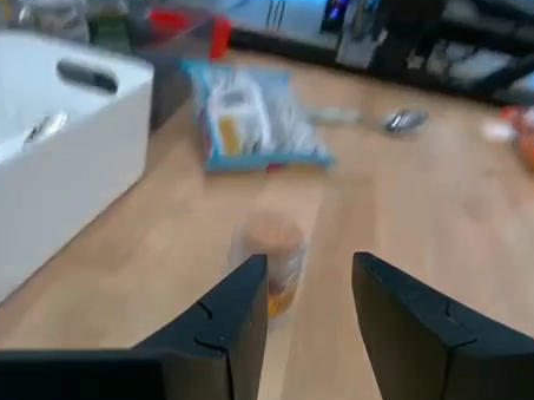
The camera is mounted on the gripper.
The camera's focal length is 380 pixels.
(1) What is the lateral distance, with direction, from the gripper tips to the jar located at x=270, y=235? No need to be exact. Reply in plain English.
Solution: 11 millimetres to the left.
(2) Would the hand remain short of the jar located at x=270, y=235 following a 60 millimetres forward move along its axis? Answer yes or no.
Solution: Yes.
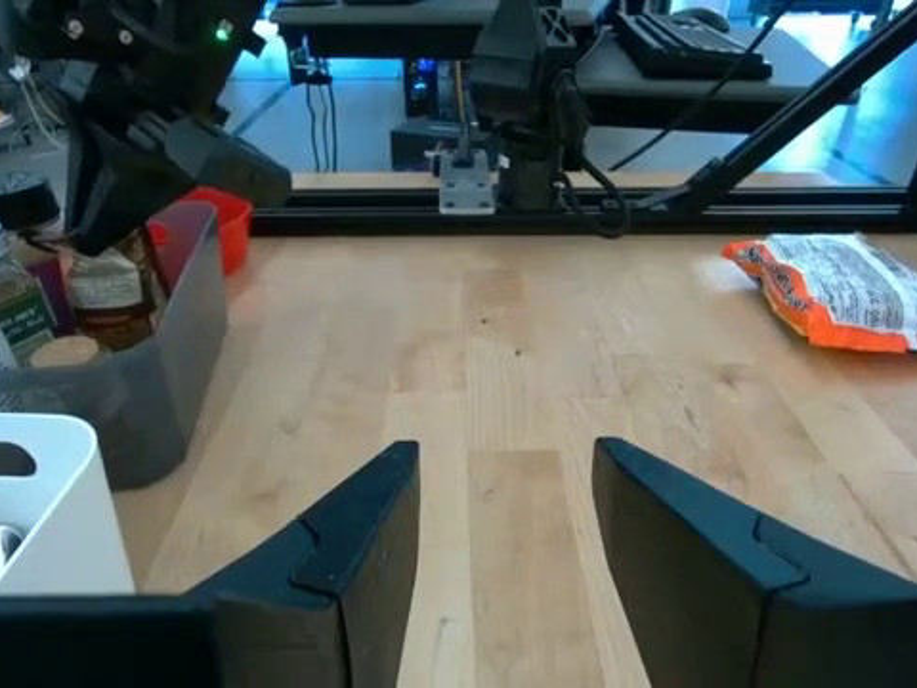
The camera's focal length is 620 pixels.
(3) What is the lateral distance, with direction, from the gripper tips to the orange snack bag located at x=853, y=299? No need to be exact. Reply in plain English.
Solution: 251 millimetres to the right.
(4) Would the hand remain short of the orange snack bag following a 600 millimetres forward move along its axis? Answer yes or no.
Solution: No.
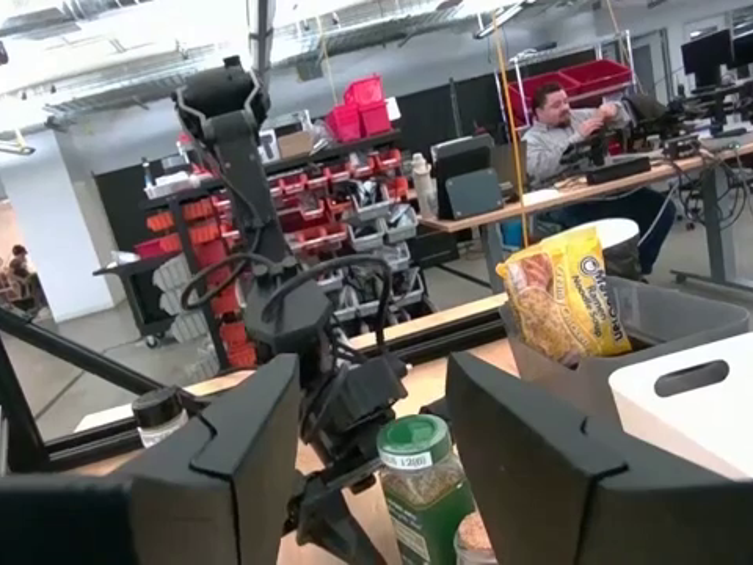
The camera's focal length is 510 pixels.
(5) What is the lateral distance, with direction, from the gripper tips to the green lid? No need to be exact. Reply in plain English.
Solution: 41 millimetres to the right.
(6) Would the hand remain short of the green-lidded jar following a 300 millimetres forward move along its axis? Answer yes or no.
Solution: No.
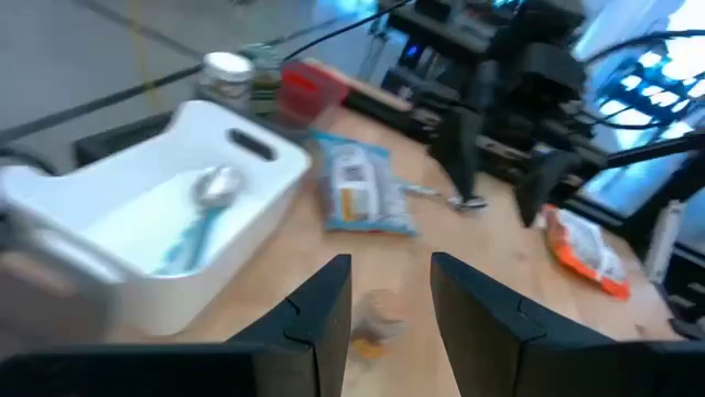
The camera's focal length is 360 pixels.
(7) What is the lateral distance, with direction, from the gripper tips to the white bin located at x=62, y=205? No need to be exact. Reply in plain English.
Solution: 224 millimetres to the left.
(8) Would the hand remain short of the lid located at x=228, y=66 following a 600 millimetres forward move along its axis? Answer yes or no.
Solution: No.
